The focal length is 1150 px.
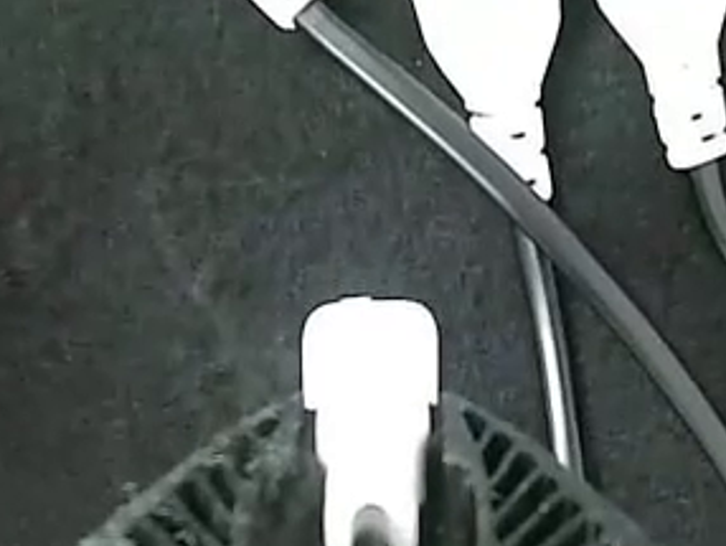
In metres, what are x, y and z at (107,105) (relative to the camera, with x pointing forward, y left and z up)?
(0.178, 0.039, 0.025)

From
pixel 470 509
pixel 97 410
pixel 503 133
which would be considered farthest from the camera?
pixel 97 410

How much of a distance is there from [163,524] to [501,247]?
0.267ft

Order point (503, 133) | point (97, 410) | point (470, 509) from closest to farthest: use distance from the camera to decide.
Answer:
point (470, 509), point (503, 133), point (97, 410)

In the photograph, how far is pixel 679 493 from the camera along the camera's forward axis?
177mm

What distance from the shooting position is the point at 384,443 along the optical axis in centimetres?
12.6

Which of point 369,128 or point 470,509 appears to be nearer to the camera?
point 470,509

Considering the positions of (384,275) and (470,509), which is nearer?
(470,509)

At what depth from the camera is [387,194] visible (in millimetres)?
175

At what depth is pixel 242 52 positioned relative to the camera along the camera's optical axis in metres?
0.17

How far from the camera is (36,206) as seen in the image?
182 millimetres

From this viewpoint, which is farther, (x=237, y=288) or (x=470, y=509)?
(x=237, y=288)

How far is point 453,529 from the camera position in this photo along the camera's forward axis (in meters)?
0.12

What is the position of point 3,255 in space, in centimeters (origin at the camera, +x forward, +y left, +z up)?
(18.4, 5.6, 0.3)

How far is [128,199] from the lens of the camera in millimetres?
180

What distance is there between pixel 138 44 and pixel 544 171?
6.4cm

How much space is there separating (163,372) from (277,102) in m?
0.05

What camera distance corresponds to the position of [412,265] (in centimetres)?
17.6

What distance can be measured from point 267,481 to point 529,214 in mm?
71

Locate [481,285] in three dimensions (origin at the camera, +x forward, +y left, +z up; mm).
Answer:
(175, -18, -2)

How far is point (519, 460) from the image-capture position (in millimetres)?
120

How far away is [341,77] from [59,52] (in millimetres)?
43

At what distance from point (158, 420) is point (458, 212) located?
0.192 ft
